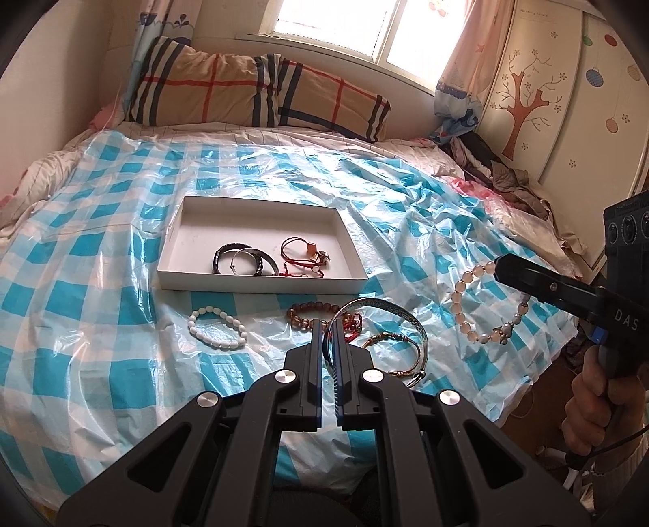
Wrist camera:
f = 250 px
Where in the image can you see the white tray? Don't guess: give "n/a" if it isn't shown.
column 260, row 281
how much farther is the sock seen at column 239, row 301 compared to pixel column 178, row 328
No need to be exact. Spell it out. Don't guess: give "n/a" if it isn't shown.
n/a
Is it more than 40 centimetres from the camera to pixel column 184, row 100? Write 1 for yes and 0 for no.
1
